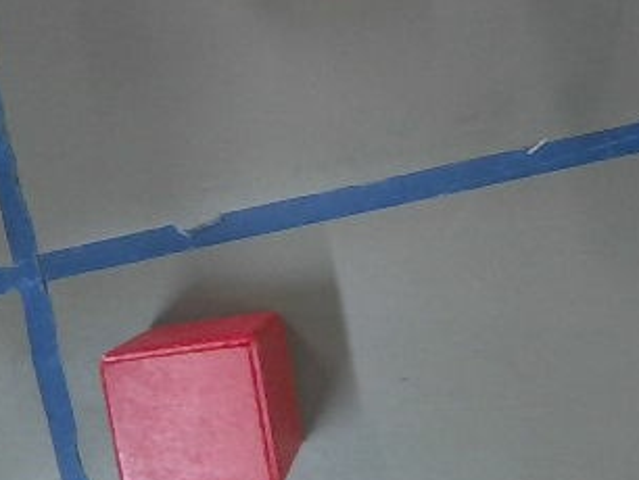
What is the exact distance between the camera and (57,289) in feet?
1.141

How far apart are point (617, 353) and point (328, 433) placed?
10.3 cm

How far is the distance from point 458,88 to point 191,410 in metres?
0.136

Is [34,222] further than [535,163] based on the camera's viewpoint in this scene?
Yes

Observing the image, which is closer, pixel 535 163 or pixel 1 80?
pixel 535 163

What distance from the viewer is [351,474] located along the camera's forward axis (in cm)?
34.0

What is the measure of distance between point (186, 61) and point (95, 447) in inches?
5.50

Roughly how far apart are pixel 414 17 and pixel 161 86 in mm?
89

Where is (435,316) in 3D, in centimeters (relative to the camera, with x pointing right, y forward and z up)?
(4.0, 33.1, -2.6)

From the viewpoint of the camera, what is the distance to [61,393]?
0.351 m

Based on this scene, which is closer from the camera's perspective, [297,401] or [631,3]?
[631,3]

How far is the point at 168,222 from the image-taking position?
0.341m

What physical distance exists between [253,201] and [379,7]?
0.078 metres

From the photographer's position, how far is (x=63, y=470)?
13.90 inches

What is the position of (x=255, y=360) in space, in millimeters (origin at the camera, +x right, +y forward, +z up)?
(-19, 290, -36)

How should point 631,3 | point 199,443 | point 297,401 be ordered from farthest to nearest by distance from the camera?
point 297,401 → point 631,3 → point 199,443

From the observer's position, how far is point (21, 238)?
348 millimetres

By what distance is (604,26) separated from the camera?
0.316m

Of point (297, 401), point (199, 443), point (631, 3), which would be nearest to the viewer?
point (199, 443)

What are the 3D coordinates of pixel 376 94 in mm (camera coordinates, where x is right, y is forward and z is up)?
(19, 327, 49)

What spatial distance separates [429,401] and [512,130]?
0.320ft

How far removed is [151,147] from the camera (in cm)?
33.9

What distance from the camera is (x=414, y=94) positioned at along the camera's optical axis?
0.326 metres
